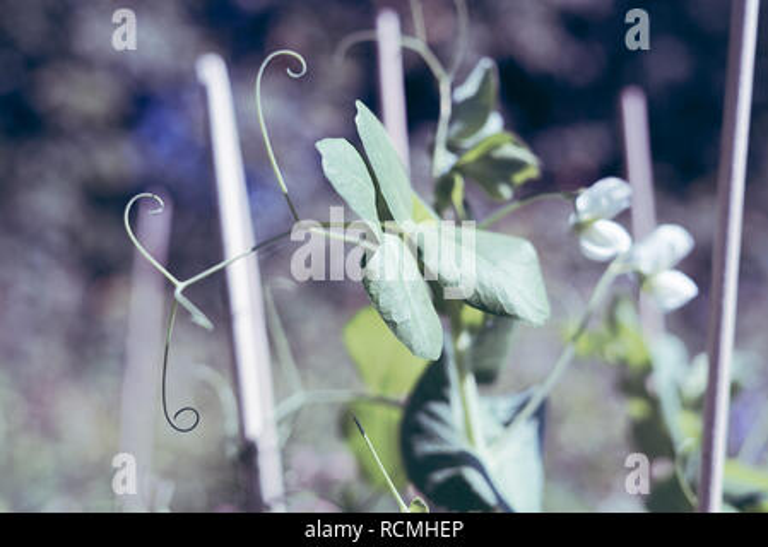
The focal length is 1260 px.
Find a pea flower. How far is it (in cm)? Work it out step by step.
Position in the image: (662, 265)
Edge pixels: (659, 226), (671, 310)
Size in the image = sqrt((671 - 659)^2 + (310 - 226)^2) = 85 px
Real size: about 3.3 cm
Distance = focal length * real size / size in the image = 1260 * 3.3 / 85 = 48.9 cm
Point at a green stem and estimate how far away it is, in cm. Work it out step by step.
Position in the image: (567, 349)
Edge pixels: (498, 441), (618, 260)
Size in the image = sqrt((618 - 498)^2 + (441 - 260)^2) = 217 px
Real size: about 8.9 cm
Distance = focal length * real size / size in the image = 1260 * 8.9 / 217 = 51.7 cm
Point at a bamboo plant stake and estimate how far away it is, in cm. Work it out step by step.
Position in the image: (245, 296)
Edge pixels: (211, 53), (269, 508)
Size in the image = sqrt((269 - 211)^2 + (508 - 53)^2) = 459 px
Real size: about 19.0 cm
Distance = focal length * real size / size in the image = 1260 * 19.0 / 459 = 52.2 cm
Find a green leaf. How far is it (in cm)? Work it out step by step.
Position in the image: (380, 380)
Edge pixels: (375, 310), (384, 489)
Size in the image = sqrt((384 - 375)^2 + (489 - 310)^2) = 179 px
Real size: about 8.2 cm
Distance = focal length * real size / size in the image = 1260 * 8.2 / 179 = 57.7 cm
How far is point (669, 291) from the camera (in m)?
0.49
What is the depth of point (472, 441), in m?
0.51
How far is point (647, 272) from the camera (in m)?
0.50
